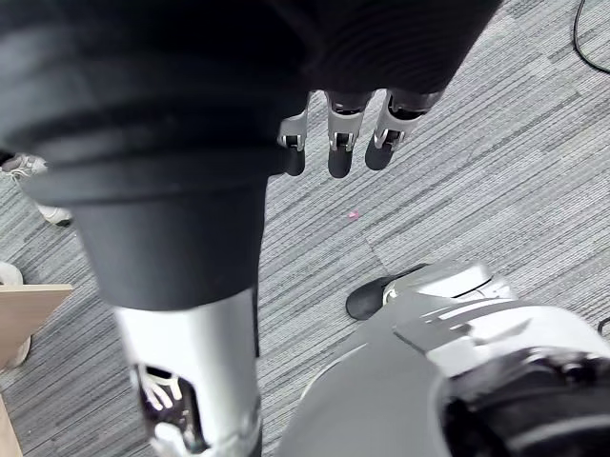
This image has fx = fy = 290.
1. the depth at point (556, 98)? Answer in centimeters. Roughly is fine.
Its depth is about 53 cm.
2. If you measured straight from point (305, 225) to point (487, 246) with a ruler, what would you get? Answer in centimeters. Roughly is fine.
I get 35 cm.
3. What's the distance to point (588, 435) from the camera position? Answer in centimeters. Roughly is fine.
Roughly 8 cm.
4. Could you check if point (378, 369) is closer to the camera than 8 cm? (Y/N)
N
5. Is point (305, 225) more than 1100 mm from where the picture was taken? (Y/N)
N
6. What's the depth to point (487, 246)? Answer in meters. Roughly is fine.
About 0.53 m from the camera.
